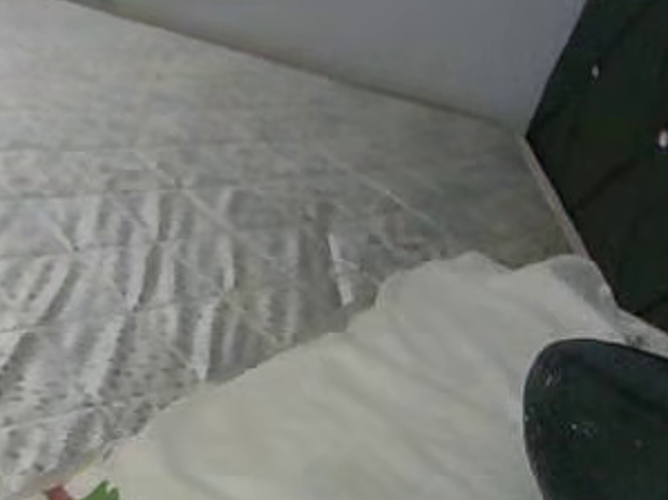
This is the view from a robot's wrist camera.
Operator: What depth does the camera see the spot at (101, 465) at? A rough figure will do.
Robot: The spot at (101, 465) sits about 43 cm away.
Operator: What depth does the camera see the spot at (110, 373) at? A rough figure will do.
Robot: The spot at (110, 373) sits about 67 cm away.
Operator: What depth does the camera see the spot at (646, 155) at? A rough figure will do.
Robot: The spot at (646, 155) sits about 110 cm away.
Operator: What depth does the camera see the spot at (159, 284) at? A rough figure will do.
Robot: The spot at (159, 284) sits about 80 cm away.
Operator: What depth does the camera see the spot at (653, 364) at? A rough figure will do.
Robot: The spot at (653, 364) sits about 9 cm away.
